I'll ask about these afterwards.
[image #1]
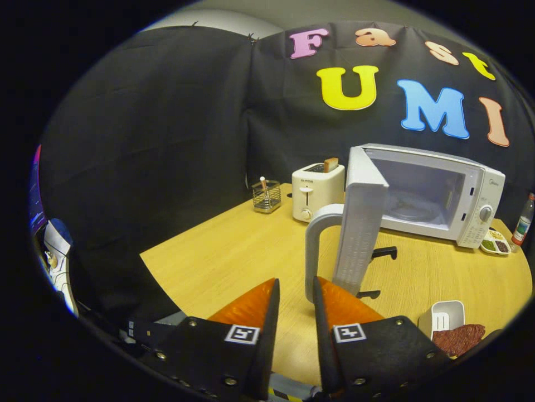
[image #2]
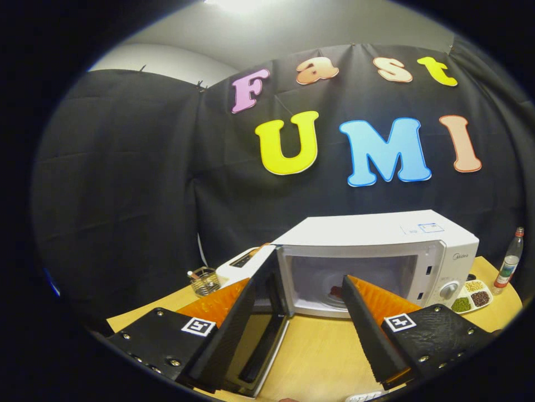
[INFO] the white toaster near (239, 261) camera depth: 447 millimeters
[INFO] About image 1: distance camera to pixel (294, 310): 246 millimeters
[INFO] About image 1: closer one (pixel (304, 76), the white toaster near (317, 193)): the white toaster near (317, 193)
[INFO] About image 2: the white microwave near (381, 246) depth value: 223 millimeters
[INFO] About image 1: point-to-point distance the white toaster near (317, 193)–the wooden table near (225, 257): 298 millimeters
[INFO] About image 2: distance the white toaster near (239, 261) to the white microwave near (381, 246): 346 millimeters
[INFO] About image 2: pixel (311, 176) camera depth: 726 millimeters
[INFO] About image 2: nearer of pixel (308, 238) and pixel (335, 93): pixel (308, 238)
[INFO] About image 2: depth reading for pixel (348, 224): 371 millimeters
